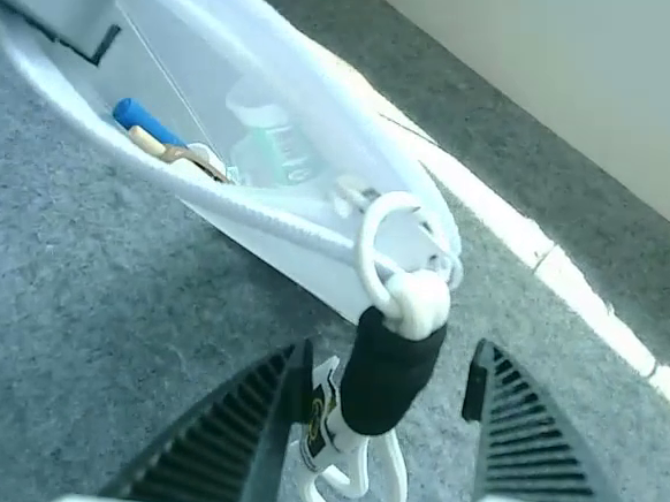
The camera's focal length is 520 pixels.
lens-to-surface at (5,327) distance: 0.26 m.
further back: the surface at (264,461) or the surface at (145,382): The surface at (145,382).
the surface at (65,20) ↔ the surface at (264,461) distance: 0.10 m.
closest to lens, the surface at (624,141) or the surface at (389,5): The surface at (624,141).
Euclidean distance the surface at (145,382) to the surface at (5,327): 0.07 m.
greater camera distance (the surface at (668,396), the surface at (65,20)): The surface at (668,396).
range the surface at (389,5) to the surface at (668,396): 0.41 m.
